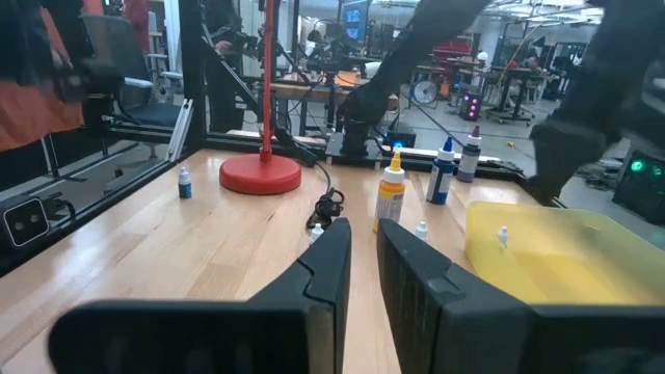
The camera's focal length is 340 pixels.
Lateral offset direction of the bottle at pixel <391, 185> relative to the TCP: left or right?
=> right
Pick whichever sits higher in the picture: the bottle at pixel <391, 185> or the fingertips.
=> the bottle at pixel <391, 185>
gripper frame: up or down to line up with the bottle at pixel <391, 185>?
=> down
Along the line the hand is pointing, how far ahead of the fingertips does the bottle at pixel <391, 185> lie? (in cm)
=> 32.7
